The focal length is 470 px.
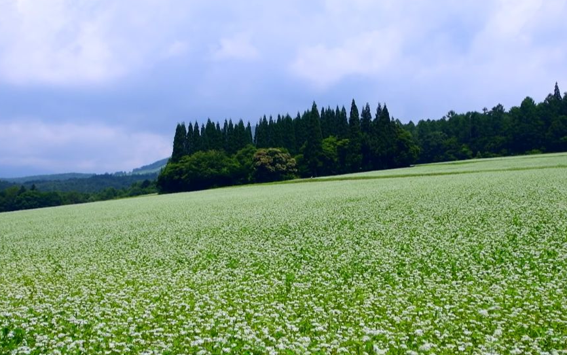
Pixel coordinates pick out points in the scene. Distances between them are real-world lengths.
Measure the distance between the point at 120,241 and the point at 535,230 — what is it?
68.3 feet

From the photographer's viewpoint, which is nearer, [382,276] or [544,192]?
[382,276]

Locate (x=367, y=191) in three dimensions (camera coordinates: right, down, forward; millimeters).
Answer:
(7850, 1367, 43124)

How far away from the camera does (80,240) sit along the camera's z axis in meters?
28.0

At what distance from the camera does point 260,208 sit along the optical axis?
1462 inches

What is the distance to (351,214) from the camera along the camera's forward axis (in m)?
28.5

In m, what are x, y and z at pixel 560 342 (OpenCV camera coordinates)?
(4.98, 2.96, 8.18)

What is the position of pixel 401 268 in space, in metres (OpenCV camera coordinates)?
(3.76, 2.91, 14.66)

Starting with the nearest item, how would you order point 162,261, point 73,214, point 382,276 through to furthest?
point 382,276 < point 162,261 < point 73,214

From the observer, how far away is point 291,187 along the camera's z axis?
6162cm

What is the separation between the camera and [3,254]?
964 inches

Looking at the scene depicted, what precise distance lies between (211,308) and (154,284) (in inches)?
157

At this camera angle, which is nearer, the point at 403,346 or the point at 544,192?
the point at 403,346

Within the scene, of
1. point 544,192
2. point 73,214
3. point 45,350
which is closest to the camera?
point 45,350

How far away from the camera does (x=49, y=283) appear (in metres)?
16.2

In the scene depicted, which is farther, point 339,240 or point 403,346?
point 339,240

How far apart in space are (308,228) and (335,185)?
3415 cm

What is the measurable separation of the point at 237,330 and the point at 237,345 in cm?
95

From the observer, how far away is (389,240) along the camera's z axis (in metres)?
19.6

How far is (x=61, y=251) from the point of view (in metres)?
23.9

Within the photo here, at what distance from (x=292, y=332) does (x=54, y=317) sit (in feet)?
20.5

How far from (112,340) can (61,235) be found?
2395 centimetres

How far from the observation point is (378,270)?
1467cm
